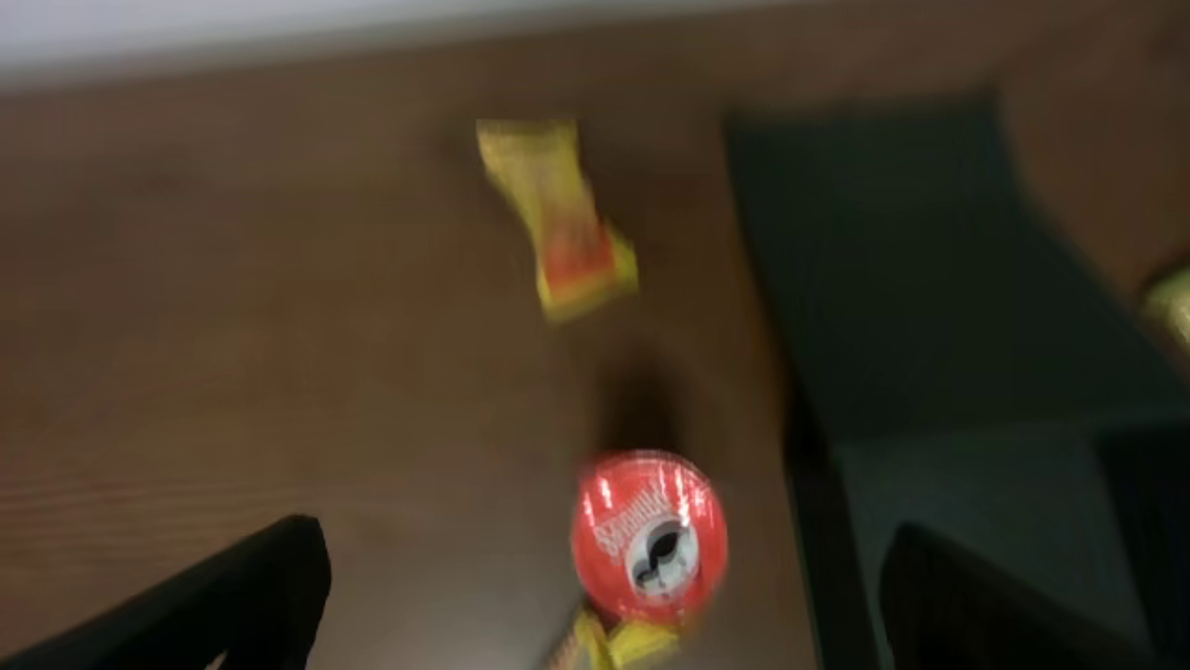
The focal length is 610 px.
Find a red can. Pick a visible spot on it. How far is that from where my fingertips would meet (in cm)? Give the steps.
Where the fingertips would meet: pixel (594, 549), depth: about 9.5 cm
Red can: pixel (651, 523), depth: about 26.8 cm
Ahead = object depth - fingertip depth = 26.8 - 9.5 = 17.3 cm
Right of the fingertips: about 2.4 cm
Down from the fingertips: about 5.0 cm
Distance = sqrt(ahead^2 + right^2 + down^2) = sqrt(17.3^2 + 2.4^2 + 5.0^2) = 18.2 cm
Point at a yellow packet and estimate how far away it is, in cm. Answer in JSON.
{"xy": [527, 147], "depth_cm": 38.5}
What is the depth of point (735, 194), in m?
0.412
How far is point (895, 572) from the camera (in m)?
0.091
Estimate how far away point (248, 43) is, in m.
0.435
